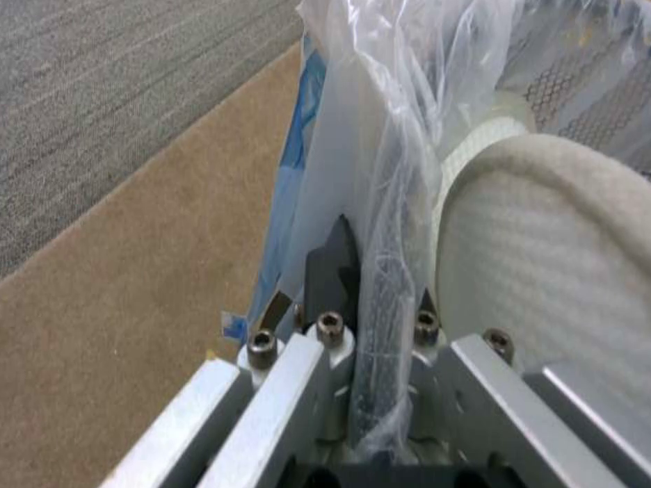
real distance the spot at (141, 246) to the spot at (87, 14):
40cm
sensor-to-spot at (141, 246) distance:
51cm
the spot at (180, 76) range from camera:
67cm
